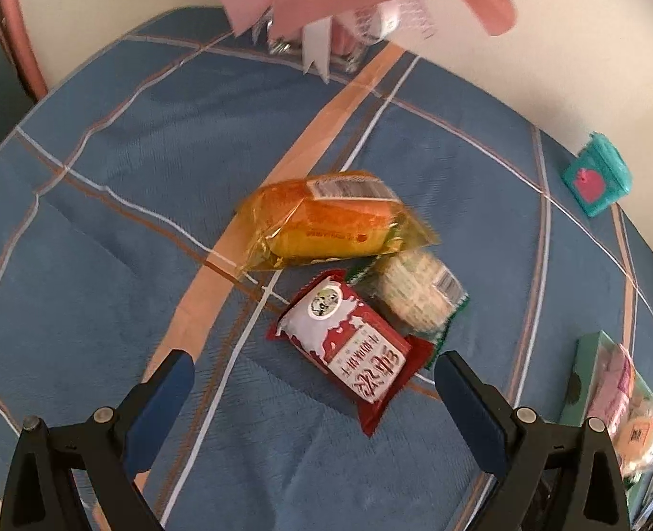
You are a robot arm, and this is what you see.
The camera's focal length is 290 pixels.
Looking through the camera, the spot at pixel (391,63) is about 298 mm away.
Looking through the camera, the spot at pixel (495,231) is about 219 mm away.
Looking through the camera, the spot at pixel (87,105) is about 212 mm away.
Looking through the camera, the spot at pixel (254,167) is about 204 mm away.
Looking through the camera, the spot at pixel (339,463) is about 142 mm away.
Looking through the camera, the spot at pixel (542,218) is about 239 mm away.
